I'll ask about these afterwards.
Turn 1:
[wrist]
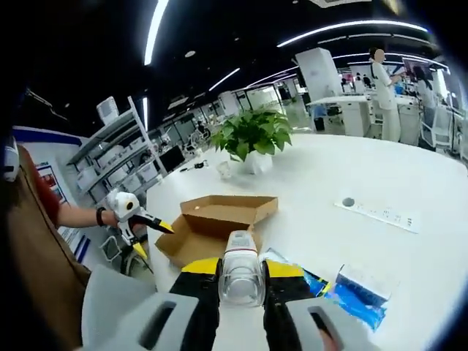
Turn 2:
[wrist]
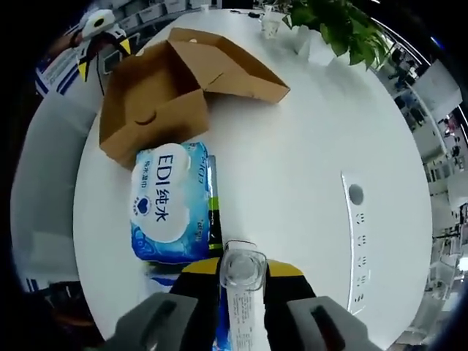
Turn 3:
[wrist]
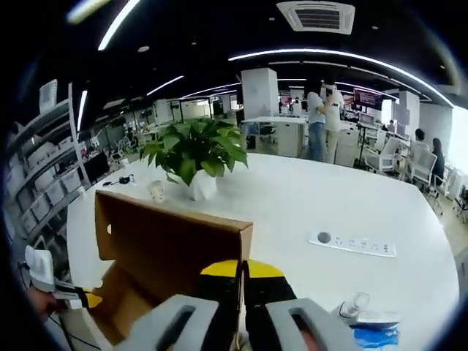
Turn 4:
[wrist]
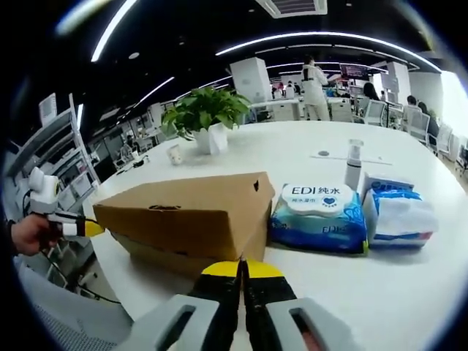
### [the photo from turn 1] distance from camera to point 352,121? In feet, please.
7.2 feet or so.

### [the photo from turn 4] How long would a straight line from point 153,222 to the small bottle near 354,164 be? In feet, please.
They're about 1.0 feet apart.

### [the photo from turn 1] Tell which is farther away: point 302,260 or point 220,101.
It's point 220,101.

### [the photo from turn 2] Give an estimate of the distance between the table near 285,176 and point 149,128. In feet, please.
About 0.7 feet apart.

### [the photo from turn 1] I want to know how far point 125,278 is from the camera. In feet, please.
1.0 feet from the camera.

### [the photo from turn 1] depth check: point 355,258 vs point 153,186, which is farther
It's point 153,186.

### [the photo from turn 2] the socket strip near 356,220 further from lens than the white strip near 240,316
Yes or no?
Yes

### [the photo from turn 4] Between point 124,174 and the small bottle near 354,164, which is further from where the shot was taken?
Point 124,174, I'd say.

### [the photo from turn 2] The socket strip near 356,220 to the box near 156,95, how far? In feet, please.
Estimated: 1.5 feet.

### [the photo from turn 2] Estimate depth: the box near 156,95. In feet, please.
Close to 0.8 feet.

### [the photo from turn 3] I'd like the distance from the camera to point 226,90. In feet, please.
16.1 feet.

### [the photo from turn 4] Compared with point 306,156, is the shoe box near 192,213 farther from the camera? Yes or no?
No

